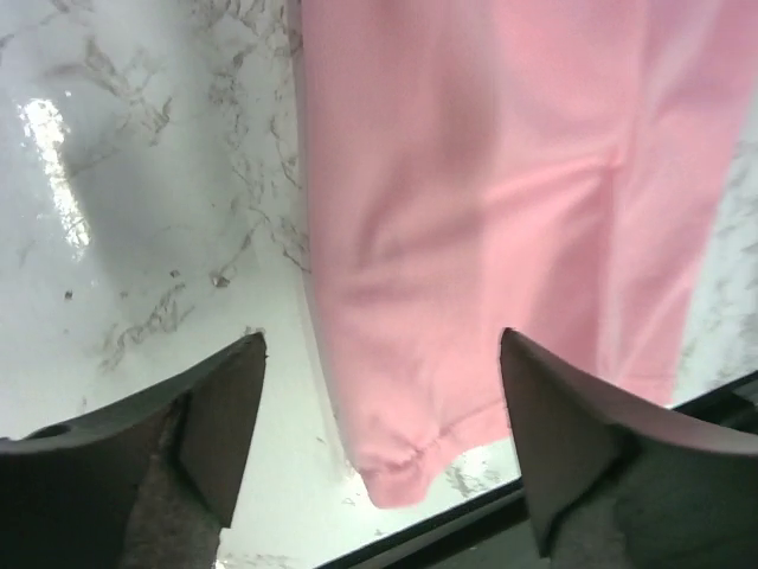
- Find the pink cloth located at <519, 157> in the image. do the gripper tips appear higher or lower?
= lower
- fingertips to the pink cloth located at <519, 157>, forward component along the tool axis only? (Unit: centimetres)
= 8.2
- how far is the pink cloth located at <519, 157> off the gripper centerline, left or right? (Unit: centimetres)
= right 5.7
